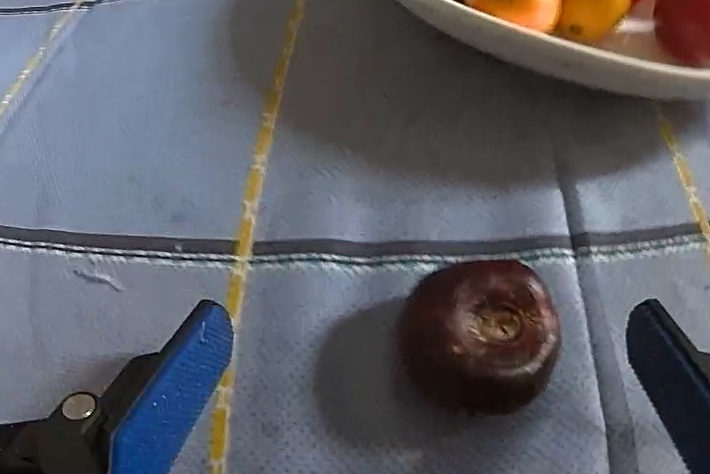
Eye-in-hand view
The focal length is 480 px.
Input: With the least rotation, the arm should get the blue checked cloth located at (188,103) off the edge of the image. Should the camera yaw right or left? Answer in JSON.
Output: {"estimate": "right"}
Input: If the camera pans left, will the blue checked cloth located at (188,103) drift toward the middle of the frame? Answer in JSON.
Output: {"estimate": "yes"}
